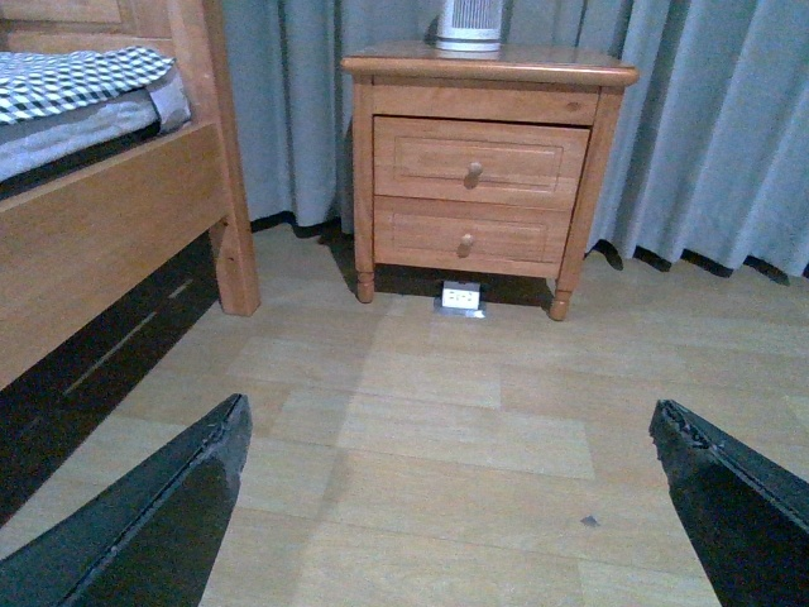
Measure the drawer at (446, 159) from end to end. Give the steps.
Physical span ≈ 36.1 cm
Opposite edges: (374, 155), (580, 169)
Apparent span = √((580 - 374)² + (169 - 155)²) = 206 px
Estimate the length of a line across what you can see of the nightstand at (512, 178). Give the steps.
Physical span ≈ 43.7 cm
Opposite edges: (354, 164), (599, 187)
Apparent span = √((599 - 354)² + (187 - 164)²) = 246 px
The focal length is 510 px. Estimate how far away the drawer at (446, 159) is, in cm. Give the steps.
Distance from the camera = focal length × physical span / apparent span = 510 × 36.1 / 206 = 89.4 cm
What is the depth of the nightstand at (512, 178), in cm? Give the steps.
Distance from the camera = focal length × physical span / apparent span = 510 × 43.7 / 246 = 90.6 cm
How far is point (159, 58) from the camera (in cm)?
73.8
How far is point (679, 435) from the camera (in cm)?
9.1
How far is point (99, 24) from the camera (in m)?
0.762
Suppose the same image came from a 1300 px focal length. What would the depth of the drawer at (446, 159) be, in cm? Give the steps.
Distance from the camera = focal length × physical span / apparent span = 1300 × 36.1 / 206 = 227.8 cm
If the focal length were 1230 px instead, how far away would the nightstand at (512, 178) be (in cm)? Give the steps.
Distance from the camera = focal length × physical span / apparent span = 1230 × 43.7 / 246 = 218.5 cm
